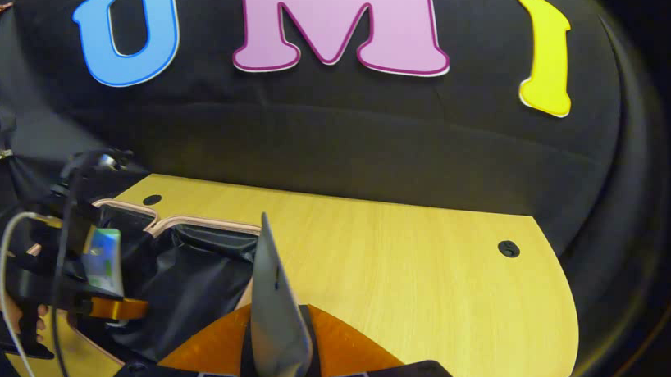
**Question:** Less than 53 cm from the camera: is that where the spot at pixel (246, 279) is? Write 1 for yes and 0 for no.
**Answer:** 1

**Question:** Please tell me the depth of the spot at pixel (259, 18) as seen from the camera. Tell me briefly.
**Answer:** I'd say 34.7 cm.

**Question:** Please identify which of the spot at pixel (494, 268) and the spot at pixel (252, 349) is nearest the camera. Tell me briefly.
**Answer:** I'd say the spot at pixel (252, 349).

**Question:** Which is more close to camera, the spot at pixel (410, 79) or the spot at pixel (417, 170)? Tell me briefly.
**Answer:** It's the spot at pixel (410, 79).

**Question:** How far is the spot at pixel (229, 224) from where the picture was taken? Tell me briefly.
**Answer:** I'd say 39.6 cm.

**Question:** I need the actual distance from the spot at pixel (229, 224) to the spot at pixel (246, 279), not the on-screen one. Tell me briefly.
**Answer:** They're about 10.7 cm apart.

